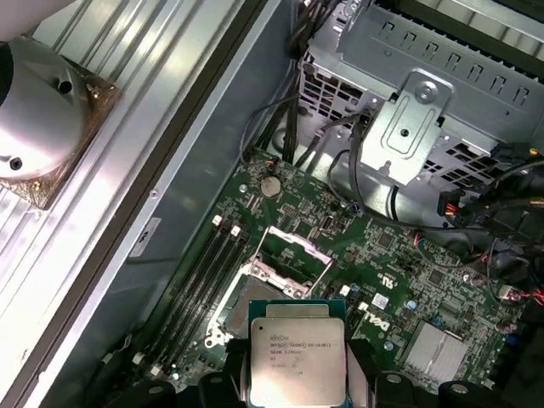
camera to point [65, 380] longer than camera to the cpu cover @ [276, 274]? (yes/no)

no

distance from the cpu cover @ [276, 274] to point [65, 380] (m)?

0.181

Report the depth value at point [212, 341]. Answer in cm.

32.0

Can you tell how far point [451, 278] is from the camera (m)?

0.319

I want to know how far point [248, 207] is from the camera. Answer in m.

0.335

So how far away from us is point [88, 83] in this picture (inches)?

14.7

